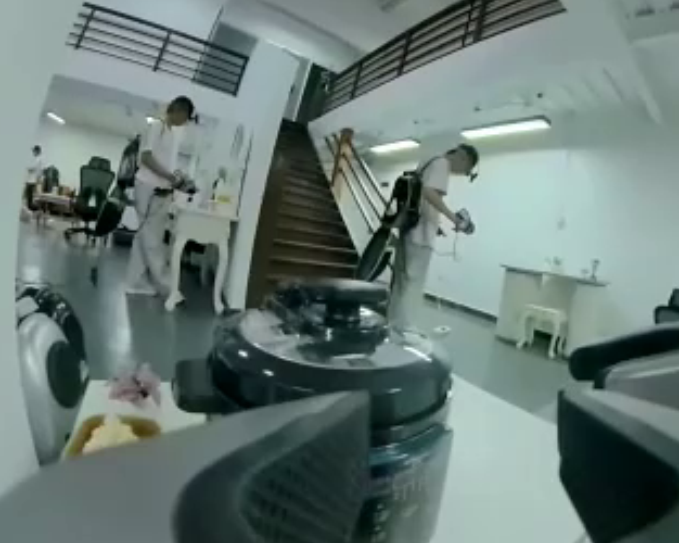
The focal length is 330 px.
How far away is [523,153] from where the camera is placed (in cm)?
330.3

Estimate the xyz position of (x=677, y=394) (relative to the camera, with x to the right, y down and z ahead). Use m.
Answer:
(0.152, 0.068, 0.097)

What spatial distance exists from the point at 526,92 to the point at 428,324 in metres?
2.689

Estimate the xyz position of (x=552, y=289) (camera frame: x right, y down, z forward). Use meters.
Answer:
(1.985, 0.225, 2.664)

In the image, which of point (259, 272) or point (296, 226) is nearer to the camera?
point (259, 272)

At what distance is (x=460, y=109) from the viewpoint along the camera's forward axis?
3538 millimetres

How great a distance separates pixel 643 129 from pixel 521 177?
1.517m

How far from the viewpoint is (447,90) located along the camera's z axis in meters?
2.915

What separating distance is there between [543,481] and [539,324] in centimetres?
271.7

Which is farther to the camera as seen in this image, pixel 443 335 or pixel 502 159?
pixel 502 159

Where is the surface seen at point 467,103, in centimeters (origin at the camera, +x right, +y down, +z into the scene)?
(139.0, -199.2, 330.9)

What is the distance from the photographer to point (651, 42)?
1.112 m

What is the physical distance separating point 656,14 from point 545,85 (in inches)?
55.59

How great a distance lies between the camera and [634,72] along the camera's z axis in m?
1.424

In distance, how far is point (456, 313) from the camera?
3.875 meters

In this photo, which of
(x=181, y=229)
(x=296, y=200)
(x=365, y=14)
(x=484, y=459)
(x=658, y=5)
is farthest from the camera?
(x=365, y=14)

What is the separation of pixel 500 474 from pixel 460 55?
3458 millimetres

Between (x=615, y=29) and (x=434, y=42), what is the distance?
2.603 m

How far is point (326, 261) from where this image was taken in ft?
12.090

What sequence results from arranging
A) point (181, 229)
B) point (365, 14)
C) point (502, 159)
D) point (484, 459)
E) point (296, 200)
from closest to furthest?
point (484, 459) < point (181, 229) < point (502, 159) < point (296, 200) < point (365, 14)

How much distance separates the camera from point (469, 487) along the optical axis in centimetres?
43.1

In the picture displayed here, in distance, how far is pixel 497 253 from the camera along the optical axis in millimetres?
3617

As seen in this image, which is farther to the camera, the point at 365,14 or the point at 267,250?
the point at 365,14
